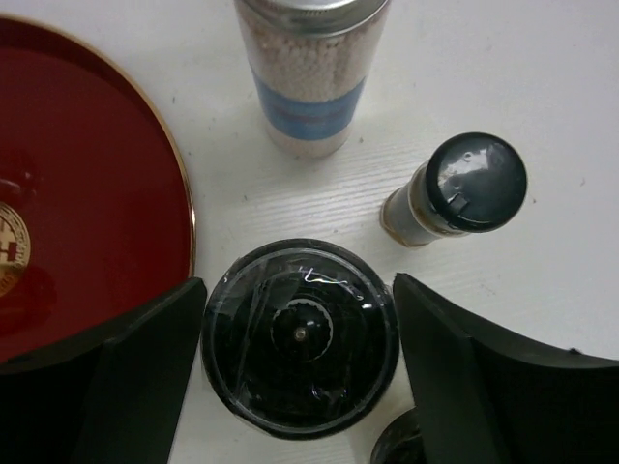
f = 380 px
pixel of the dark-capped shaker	464,188
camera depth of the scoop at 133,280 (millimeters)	No scoop in view
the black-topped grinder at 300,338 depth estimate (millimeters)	117
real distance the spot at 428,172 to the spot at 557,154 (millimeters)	167
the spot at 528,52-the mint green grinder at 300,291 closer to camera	Not found
